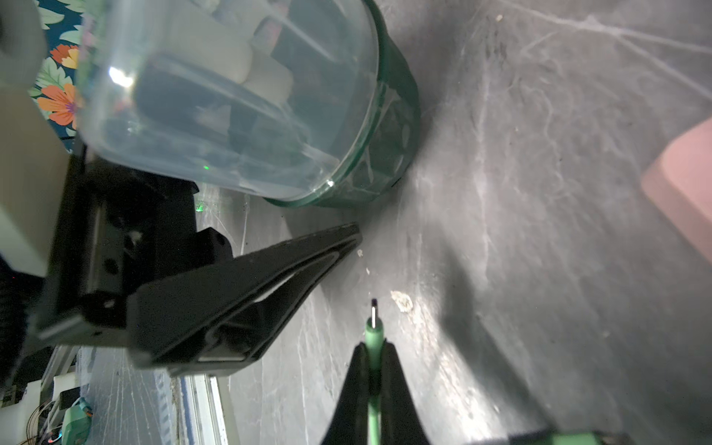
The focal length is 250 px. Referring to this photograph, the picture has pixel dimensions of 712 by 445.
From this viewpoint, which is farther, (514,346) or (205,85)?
(514,346)

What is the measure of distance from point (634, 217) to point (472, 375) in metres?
0.08

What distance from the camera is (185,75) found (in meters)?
0.06

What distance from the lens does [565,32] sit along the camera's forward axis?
100 mm

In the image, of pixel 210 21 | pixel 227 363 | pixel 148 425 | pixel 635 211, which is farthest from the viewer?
pixel 148 425

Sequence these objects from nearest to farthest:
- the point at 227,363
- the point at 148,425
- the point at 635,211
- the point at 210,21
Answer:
the point at 210,21 < the point at 635,211 < the point at 227,363 < the point at 148,425

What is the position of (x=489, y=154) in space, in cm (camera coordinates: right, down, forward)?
(5.5, -2.6, 11.2)

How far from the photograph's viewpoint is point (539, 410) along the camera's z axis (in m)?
0.09

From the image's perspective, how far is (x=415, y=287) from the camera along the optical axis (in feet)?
0.41

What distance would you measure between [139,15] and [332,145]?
54mm

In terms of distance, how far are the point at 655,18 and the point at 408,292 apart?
0.13 m

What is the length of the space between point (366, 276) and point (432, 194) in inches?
2.21

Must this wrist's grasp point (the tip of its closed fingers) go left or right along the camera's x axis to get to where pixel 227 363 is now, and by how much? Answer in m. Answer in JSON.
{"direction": "left", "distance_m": 0.060}

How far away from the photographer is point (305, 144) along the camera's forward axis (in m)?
0.08

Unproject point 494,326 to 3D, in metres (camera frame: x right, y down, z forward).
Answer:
(0.053, 0.043, 0.104)

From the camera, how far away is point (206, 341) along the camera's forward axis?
3.41 inches

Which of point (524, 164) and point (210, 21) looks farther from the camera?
point (524, 164)

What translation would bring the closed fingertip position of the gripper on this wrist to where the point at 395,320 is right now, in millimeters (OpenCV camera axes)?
(14, 0, 35)

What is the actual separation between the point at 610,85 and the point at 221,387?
31.2cm

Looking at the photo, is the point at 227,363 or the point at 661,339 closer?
the point at 661,339

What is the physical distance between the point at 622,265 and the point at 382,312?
3.87 inches

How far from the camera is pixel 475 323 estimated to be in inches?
4.28

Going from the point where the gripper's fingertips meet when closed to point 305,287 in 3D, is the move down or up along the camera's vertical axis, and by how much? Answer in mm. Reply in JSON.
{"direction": "up", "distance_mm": 18}

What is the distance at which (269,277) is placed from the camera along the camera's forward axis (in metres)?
0.10

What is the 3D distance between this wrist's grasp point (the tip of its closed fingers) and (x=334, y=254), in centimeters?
4.4

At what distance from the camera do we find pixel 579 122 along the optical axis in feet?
0.31

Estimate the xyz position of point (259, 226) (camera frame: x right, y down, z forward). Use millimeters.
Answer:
(-90, 8, 208)
